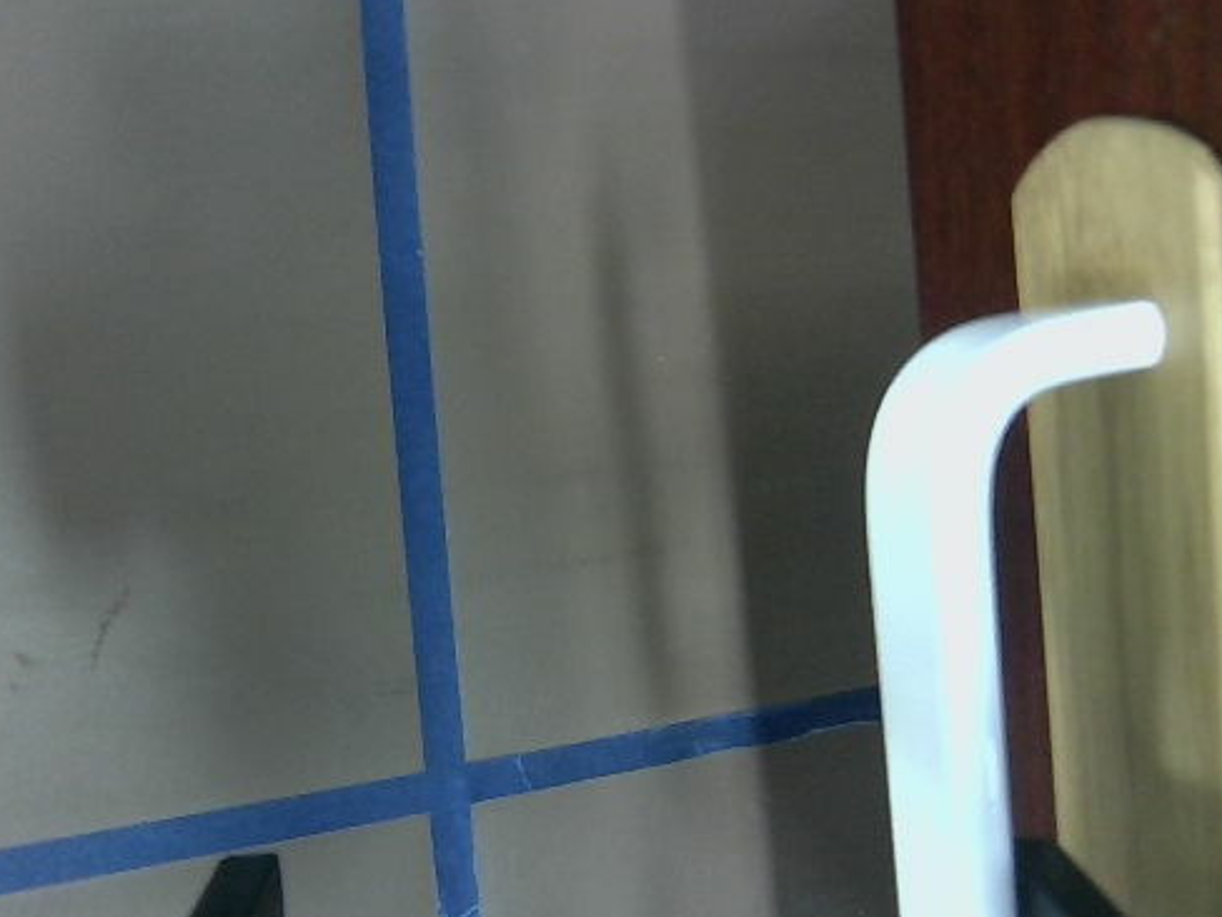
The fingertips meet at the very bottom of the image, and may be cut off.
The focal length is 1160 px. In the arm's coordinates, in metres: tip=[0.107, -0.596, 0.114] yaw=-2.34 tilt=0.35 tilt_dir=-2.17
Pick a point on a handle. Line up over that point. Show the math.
Handle: at (950, 682)
Where the gripper would land: (423, 680)
Gap right in the picture ≈ 0.021 m
Gap up in the picture ≈ 0.034 m
Picture right, in the arm's axes = (cos(yaw), sin(yaw)) = (cos(-2.34), sin(-2.34)) = (-0.696, -0.718)
Picture up, in the arm's axes = (-sin(yaw), cos(yaw)) = (0.718, -0.696)
Move = gap right × picture right + gap up × picture up = 0.021 × (-0.696, -0.718) + 0.034 × (0.718, -0.696) = (0.010, -0.039) m
Goal = tip + move = (0.107, -0.596) + (0.010, -0.039) = (0.117, -0.635) m
Length of the move = √(0.010² + (-0.039)²) = 0.040 m
Lined up to begin with (within 0.02 m)? 0.040 ≥ 0.02, so no
